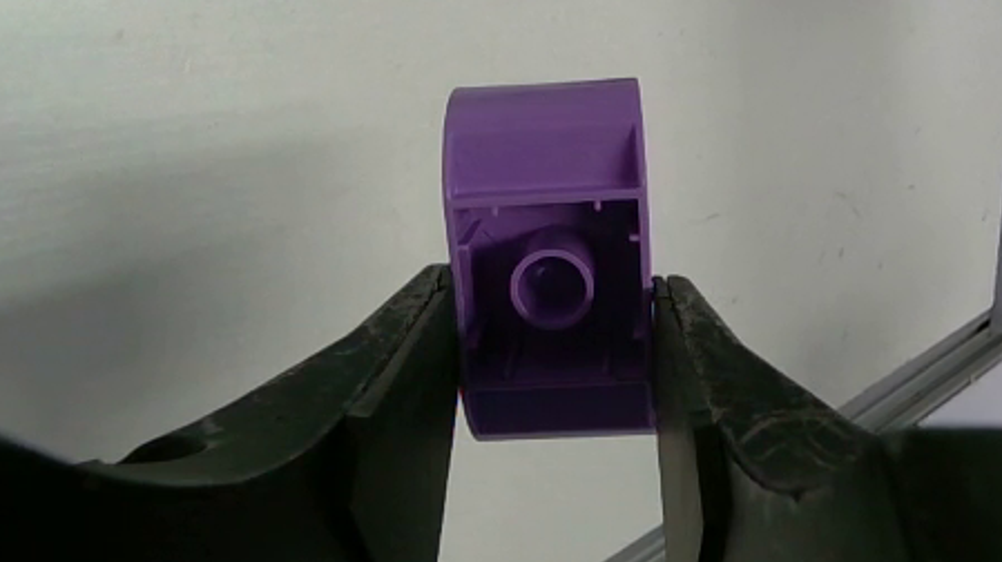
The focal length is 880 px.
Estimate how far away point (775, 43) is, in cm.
43.7
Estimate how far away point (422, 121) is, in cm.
30.6
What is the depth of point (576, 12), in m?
0.344
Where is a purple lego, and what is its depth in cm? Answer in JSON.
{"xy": [545, 161], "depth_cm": 13.6}
